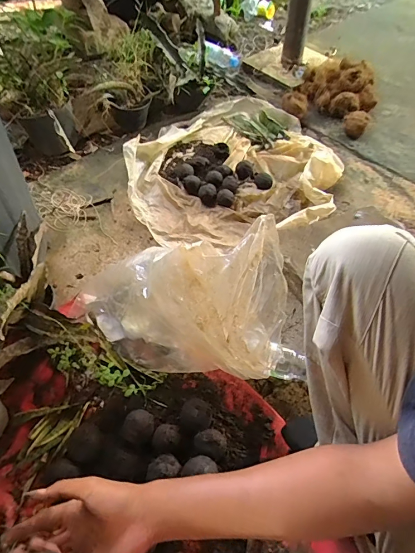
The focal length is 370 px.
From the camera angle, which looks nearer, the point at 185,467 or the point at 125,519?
the point at 125,519

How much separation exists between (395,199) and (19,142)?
1217mm

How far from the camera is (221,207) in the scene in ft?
3.404

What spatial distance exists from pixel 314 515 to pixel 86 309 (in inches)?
23.87

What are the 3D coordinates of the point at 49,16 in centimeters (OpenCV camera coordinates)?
(-47.2, -77.9, 109.9)

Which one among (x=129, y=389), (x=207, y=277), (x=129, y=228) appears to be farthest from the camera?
(x=129, y=228)

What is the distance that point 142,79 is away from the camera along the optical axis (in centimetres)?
125.7

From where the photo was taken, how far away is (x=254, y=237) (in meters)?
0.582

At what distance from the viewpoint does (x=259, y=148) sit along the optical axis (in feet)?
3.962

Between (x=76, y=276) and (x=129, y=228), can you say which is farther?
(x=129, y=228)

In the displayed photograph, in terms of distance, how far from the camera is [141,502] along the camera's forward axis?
1.197 ft

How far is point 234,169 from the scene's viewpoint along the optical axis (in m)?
1.156

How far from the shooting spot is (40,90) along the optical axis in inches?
44.07

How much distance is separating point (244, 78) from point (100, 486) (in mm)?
1594

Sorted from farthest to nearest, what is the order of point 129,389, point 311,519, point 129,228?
point 129,228, point 129,389, point 311,519

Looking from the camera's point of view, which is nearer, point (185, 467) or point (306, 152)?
point (185, 467)

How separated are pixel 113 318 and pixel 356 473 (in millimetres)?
584

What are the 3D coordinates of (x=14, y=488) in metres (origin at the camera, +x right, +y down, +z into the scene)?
(-0.331, 0.364, 0.631)

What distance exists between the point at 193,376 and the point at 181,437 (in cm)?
14.0

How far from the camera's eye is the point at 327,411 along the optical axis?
0.481 metres

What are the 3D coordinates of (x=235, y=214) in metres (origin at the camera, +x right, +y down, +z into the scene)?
(0.076, -0.170, 1.014)

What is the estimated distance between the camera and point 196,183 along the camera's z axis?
107.1 cm

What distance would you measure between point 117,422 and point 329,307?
492 millimetres
